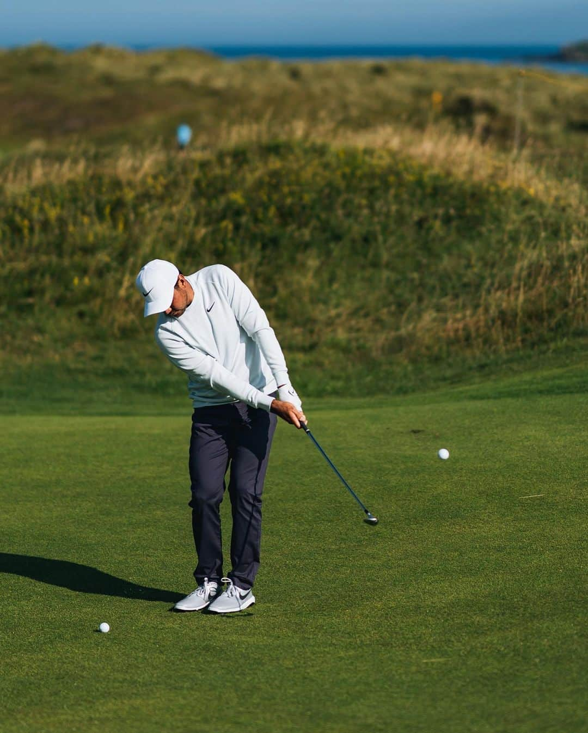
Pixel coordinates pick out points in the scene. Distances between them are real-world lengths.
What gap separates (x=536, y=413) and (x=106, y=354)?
1244cm

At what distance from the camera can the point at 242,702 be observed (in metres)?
8.43

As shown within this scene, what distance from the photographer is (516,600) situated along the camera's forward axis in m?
10.2

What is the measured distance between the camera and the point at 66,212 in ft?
118

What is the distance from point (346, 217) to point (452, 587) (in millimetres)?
24352

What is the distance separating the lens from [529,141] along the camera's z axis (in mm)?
40844

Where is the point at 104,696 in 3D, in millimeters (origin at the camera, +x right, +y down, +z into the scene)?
(-794, 1379, 8789)

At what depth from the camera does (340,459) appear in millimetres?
16797

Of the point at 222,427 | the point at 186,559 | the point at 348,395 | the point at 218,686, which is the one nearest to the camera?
the point at 218,686

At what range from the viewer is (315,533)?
13.3 meters

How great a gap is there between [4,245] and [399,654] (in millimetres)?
26374

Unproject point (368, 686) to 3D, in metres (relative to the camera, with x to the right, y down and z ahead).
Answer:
(0.30, 1.31, 8.57)

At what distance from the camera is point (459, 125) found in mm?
75812

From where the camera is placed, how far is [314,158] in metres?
37.5

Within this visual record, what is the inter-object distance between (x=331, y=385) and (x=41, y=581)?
1448 cm

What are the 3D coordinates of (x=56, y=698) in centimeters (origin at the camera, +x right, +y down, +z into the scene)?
(-100, 140, 884)

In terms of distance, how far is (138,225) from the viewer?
34906 mm

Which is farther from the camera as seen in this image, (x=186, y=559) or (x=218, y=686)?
(x=186, y=559)

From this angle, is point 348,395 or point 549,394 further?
point 348,395

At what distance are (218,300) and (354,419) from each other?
9646 mm

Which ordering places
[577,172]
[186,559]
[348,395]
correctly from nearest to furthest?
[186,559], [348,395], [577,172]

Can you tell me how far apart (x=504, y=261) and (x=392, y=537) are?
1846 centimetres
